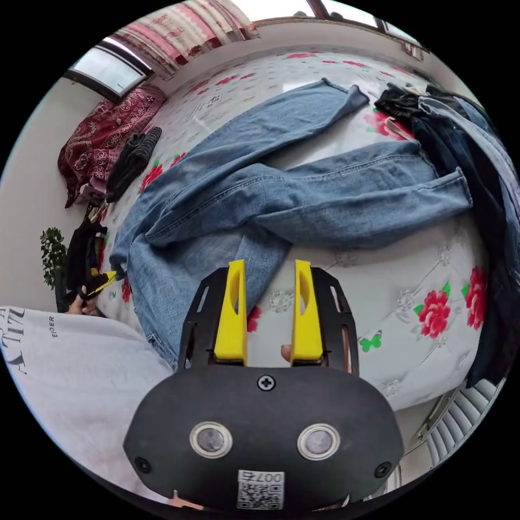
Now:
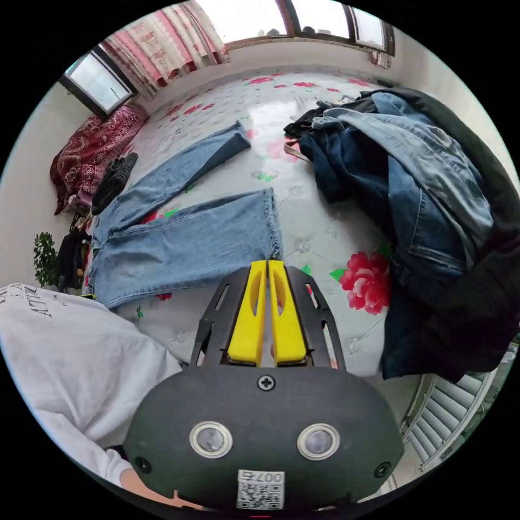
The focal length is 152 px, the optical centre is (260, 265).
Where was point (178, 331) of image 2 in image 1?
hidden
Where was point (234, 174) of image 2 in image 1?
[337, 141]
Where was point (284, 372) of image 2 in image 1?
on the gripper
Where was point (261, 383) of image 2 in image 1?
on the gripper
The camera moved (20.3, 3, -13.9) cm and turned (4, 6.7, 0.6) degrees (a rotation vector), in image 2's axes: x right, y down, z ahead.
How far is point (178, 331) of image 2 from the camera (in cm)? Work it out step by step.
In image 1: hidden, so can't triangulate
Estimated depth ≈ 33.0 cm
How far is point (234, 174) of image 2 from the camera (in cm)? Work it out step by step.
In image 1: (337, 141)
Lens distortion: too large to triangulate
Estimated depth ≈ 39.7 cm
